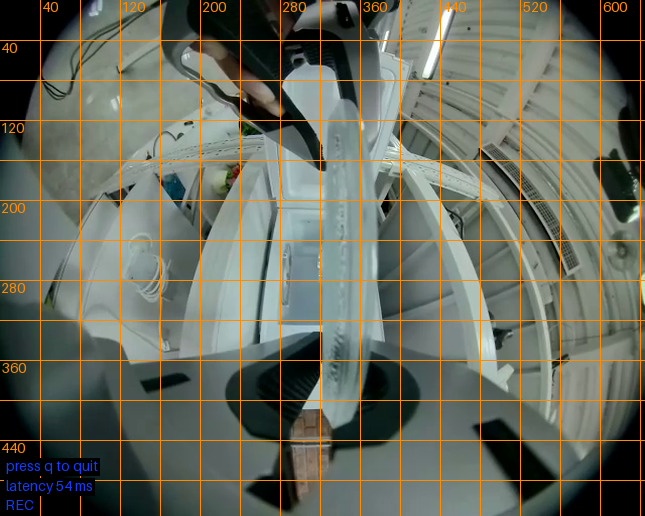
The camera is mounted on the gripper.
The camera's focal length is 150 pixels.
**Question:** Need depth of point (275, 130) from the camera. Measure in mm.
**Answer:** 78 mm

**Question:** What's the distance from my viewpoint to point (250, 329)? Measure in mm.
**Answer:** 263 mm

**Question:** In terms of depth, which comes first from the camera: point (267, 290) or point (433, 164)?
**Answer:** point (267, 290)

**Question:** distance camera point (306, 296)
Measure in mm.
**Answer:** 560 mm

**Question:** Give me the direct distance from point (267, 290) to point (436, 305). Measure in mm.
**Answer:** 387 mm

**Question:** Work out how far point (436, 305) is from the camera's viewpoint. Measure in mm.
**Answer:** 302 mm

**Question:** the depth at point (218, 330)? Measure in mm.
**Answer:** 160 mm

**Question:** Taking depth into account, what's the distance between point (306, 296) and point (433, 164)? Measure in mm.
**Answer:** 666 mm

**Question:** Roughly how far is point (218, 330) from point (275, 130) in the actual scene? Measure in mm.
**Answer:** 219 mm

